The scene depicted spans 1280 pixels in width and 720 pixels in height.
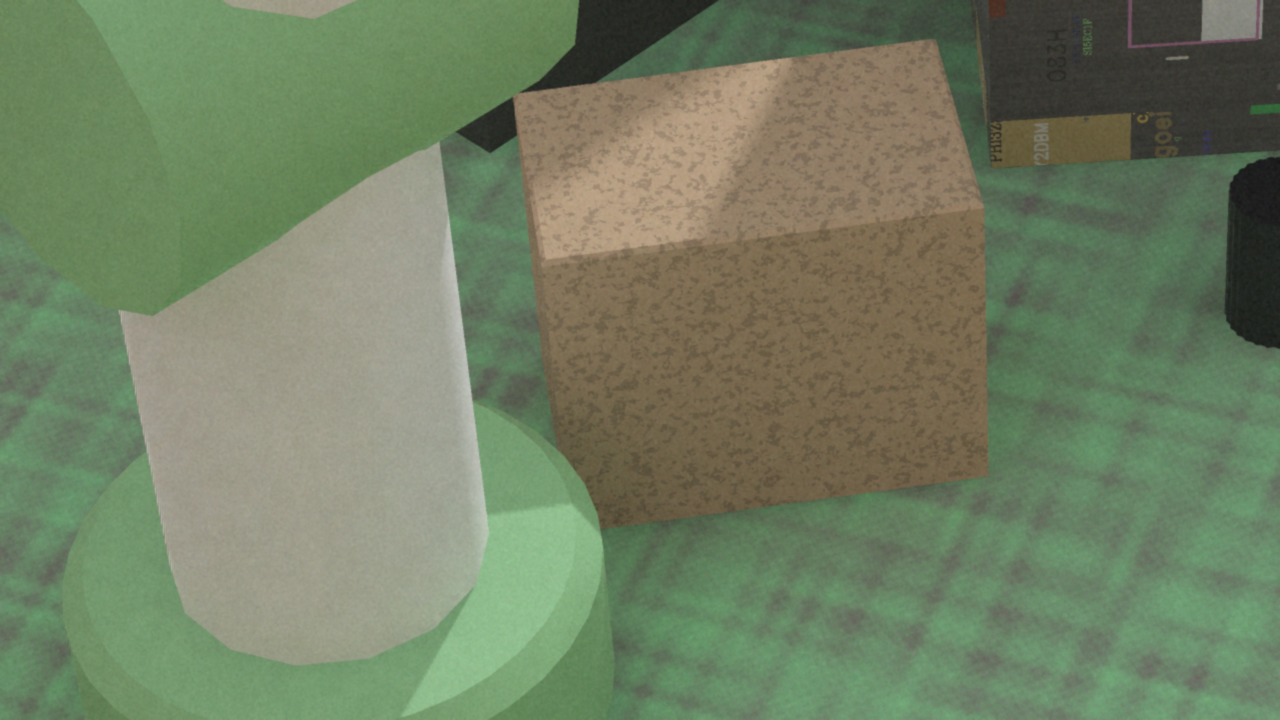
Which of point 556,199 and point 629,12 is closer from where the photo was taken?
point 556,199

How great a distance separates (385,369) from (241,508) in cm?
3.4

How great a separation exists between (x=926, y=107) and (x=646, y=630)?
0.324 feet

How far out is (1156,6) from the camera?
2.532ft

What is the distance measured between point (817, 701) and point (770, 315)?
2.51 inches

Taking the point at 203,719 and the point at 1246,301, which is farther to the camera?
the point at 1246,301

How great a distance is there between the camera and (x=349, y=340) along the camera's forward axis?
24.63 inches

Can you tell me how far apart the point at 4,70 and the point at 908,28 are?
275 mm

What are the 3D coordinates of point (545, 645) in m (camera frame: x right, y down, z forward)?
(-0.015, 0.045, 0.670)

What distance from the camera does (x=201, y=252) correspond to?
0.584 metres

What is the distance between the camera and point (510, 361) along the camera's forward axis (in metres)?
0.768

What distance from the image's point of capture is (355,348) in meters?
0.627

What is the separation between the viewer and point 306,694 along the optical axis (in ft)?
2.175

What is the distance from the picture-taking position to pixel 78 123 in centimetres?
58.5

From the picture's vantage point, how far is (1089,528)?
727 mm

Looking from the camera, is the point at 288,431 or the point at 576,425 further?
the point at 576,425

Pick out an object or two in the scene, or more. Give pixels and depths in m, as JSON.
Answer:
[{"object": "box", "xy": [758, 282], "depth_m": 0.701}]

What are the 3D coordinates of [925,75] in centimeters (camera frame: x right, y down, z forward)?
(4.8, -4.8, 72.1)
